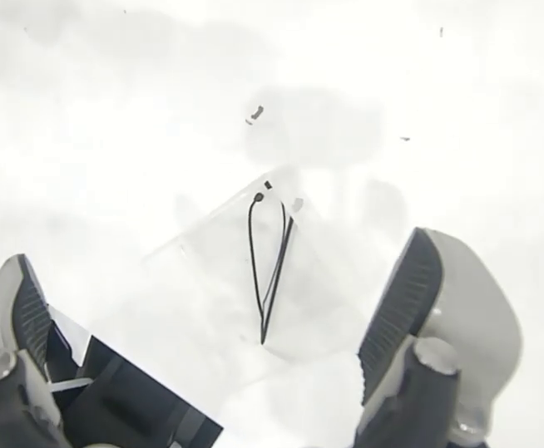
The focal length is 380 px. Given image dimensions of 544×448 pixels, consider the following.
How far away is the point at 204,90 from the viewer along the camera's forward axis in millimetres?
210

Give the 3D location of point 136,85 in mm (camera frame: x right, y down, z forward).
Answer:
(-84, -85, 217)

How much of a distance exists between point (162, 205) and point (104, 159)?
5.2 centimetres

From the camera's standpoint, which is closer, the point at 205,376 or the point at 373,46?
the point at 373,46

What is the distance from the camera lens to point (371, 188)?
0.671 feet

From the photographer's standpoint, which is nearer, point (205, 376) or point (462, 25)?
point (462, 25)

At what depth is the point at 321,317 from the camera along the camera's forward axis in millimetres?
227

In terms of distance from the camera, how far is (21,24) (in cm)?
22.3

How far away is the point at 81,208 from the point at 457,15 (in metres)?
0.241

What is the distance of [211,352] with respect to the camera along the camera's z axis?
251mm

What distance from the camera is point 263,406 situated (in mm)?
251

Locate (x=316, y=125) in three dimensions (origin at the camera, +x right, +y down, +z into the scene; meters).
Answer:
(0.021, -0.052, 0.203)

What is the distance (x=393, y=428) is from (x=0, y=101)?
305mm

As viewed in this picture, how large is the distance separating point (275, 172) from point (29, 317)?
15.0 centimetres

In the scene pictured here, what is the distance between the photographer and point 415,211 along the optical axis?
0.666ft

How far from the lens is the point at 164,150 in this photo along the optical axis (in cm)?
22.4

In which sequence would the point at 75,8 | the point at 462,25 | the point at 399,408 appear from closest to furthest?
the point at 399,408 < the point at 462,25 < the point at 75,8

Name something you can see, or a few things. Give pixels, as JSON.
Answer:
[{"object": "zip tie", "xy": [278, 278]}]
